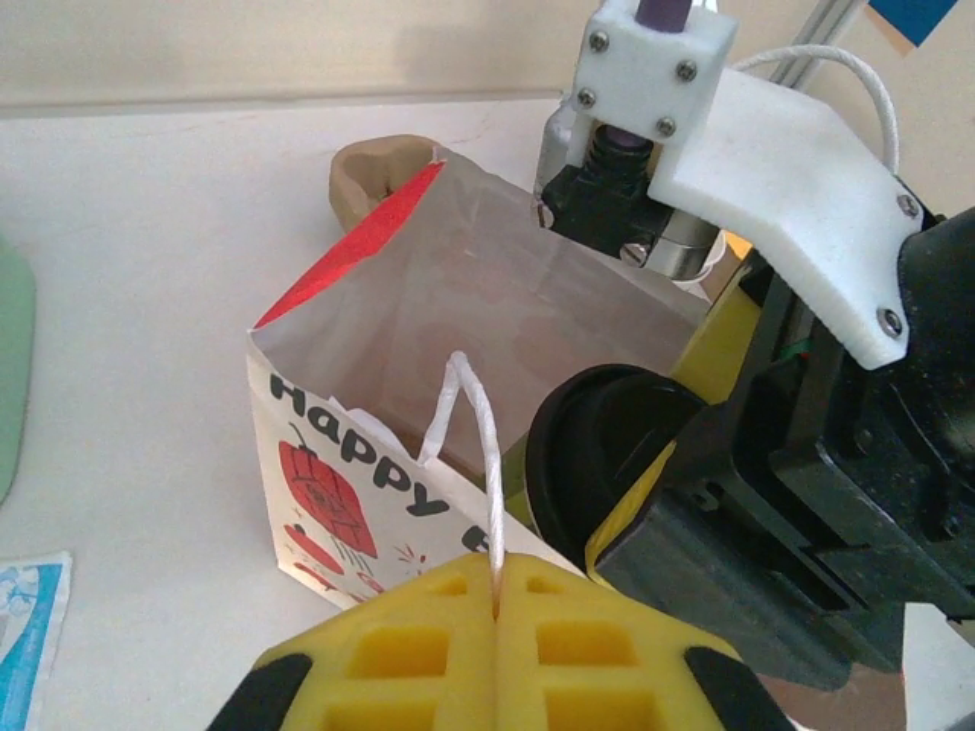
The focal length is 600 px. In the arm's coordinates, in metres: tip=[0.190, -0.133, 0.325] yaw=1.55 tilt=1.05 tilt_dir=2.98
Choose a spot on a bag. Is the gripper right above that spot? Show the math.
Bag: at (448, 270)
Where the gripper would land: (376, 716)
Offset right in the picture ≈ 0.005 m
Offset up in the picture ≈ 0.165 m
Picture right, in the arm's axes = (cos(yaw), sin(yaw)) = (cos(1.55), sin(1.55)) = (0.021, 1.000)
Picture up, in the arm's axes = (-sin(yaw), cos(yaw)) = (-1.000, 0.021)
Move = offset right × picture right + offset up × picture up = 0.005 × (0.021, 1.000) + 0.165 × (-1.000, 0.021) = (-0.165, 0.008) m
Goal = tip + move = (0.190, -0.133) + (-0.165, 0.008) = (0.025, -0.125) m
Distance to move = √((-0.165)² + 0.008²) = 0.165 m
Lined up (within 0.02 m)? 0.165 ≥ 0.02, so no
